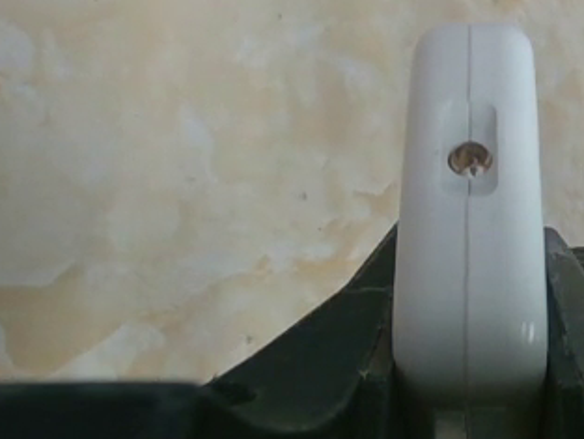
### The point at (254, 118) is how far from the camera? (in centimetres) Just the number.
31.5

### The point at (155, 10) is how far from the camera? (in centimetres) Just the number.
29.2

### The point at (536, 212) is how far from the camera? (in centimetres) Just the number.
9.4

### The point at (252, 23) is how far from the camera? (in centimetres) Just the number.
31.9

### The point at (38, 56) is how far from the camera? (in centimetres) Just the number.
26.3

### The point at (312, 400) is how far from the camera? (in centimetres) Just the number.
7.6

